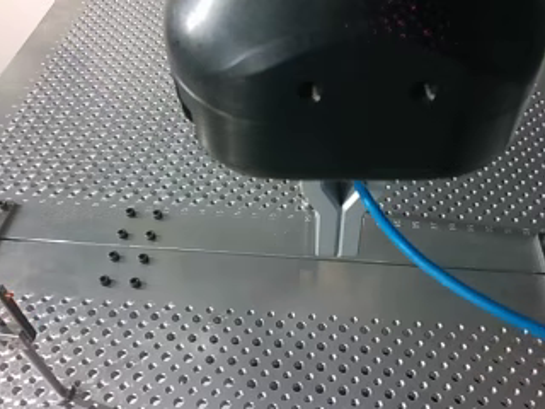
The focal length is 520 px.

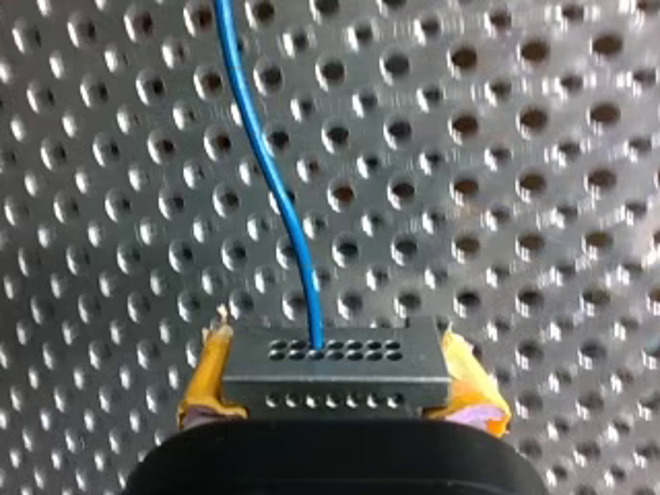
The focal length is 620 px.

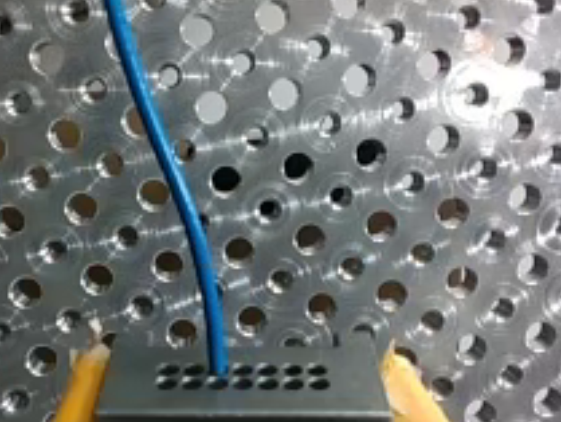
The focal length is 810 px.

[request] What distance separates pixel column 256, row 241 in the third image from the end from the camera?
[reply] Approx. 21.9 in
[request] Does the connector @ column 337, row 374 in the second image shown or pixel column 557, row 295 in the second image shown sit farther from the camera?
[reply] Pixel column 557, row 295 in the second image shown
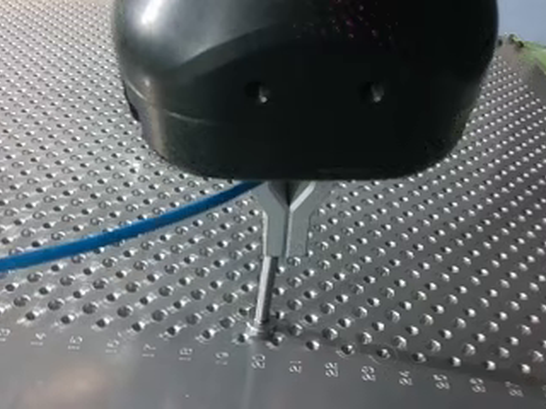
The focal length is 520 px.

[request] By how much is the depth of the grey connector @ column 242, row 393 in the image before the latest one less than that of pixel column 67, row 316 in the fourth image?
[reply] 7.0 in
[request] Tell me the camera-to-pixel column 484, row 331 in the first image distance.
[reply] Approx. 18.8 in
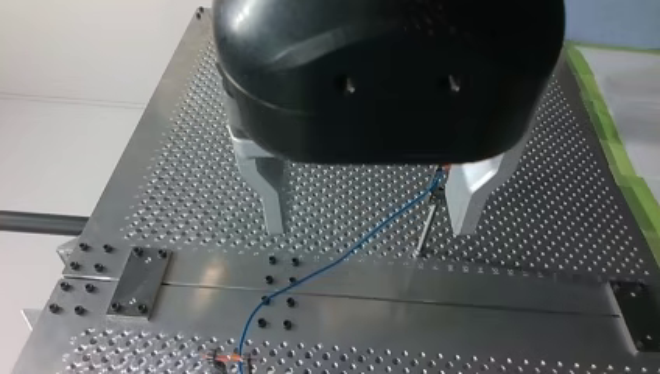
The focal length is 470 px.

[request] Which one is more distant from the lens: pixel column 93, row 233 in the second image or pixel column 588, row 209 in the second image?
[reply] Pixel column 93, row 233 in the second image
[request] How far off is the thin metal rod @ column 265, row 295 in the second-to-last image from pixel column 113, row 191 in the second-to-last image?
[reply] Approx. 6.9 in
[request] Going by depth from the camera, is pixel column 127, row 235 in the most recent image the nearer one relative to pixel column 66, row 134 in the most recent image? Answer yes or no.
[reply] Yes
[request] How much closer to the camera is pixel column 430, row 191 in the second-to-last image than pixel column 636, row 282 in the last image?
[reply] 7.4 in
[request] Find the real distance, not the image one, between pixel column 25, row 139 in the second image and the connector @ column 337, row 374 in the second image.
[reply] Approx. 6.6 in
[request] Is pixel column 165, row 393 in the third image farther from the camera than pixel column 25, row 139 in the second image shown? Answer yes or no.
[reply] No
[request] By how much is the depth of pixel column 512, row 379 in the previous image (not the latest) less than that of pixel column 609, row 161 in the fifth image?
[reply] 20.0 in
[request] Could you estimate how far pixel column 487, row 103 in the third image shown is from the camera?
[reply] Approx. 8.8 in
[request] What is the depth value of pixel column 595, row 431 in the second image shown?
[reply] Approx. 8.6 in
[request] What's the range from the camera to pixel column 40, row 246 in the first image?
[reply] Approx. 22.0 in
